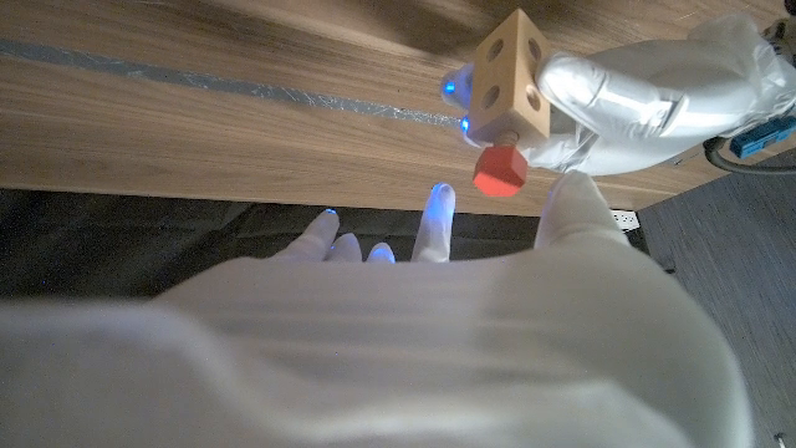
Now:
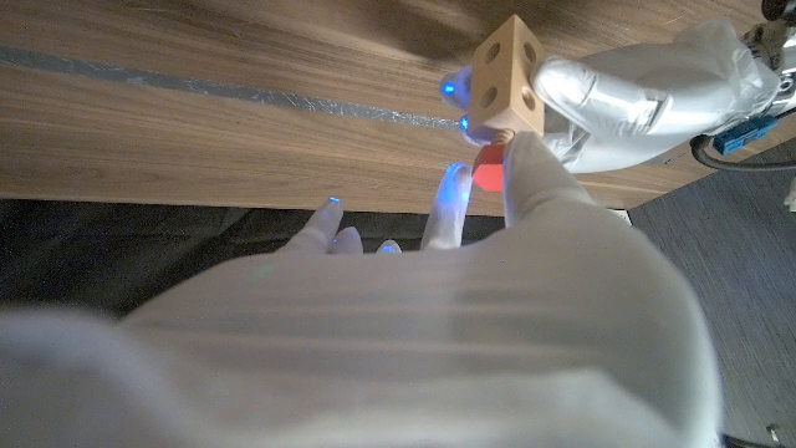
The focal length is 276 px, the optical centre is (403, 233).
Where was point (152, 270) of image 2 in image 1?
[155, 263]
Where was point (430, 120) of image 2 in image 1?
[433, 117]
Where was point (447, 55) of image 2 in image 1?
[449, 50]
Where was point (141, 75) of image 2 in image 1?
[140, 68]
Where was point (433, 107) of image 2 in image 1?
[435, 104]
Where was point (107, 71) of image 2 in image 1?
[107, 64]
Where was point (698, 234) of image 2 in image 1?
[709, 237]
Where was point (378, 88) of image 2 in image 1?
[379, 84]
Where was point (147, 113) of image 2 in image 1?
[148, 107]
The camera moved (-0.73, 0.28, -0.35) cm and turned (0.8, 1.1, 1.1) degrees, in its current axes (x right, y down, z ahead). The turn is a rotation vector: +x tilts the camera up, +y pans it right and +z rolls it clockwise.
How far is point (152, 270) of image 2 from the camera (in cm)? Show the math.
Same point in image 1: (155, 263)
Lens distortion: small
With the camera's turn undone = (155, 263) rotated by (-0.8, -1.1, -1.1) degrees = (145, 272)
Parallax in x = 145 - 152 = -7 px, too small to triangulate
Depth ~ 42.0 cm
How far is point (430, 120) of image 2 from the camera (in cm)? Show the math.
Same point in image 1: (433, 117)
Lens distortion: small, but non-square pixels can throw off triangulation
Depth ~ 35.9 cm
